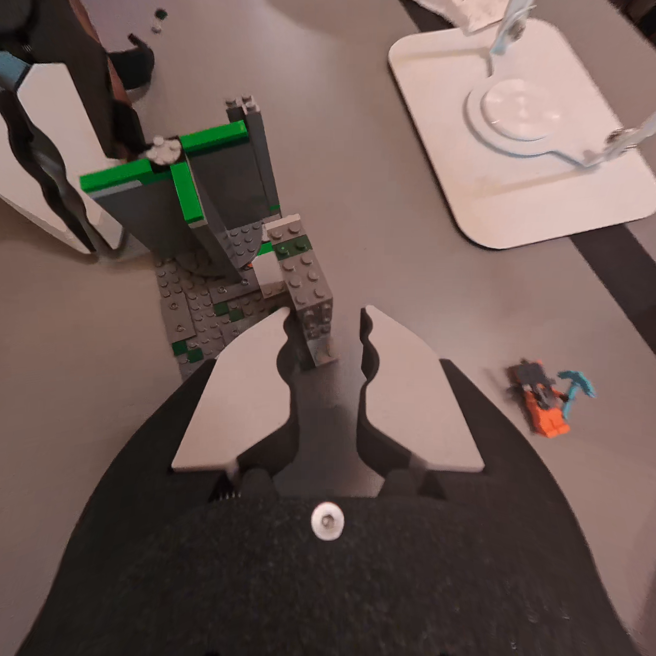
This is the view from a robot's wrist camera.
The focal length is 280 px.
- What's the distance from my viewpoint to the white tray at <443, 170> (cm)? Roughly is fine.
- 22 cm.
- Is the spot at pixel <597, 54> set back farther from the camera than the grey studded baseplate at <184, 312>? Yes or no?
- Yes.
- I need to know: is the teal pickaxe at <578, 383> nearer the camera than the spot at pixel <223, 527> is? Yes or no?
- No.
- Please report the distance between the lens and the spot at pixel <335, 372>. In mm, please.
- 180 mm.
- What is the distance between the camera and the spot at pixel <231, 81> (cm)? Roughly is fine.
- 24 cm.
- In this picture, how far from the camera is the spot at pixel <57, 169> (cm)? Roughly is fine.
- 20 cm.
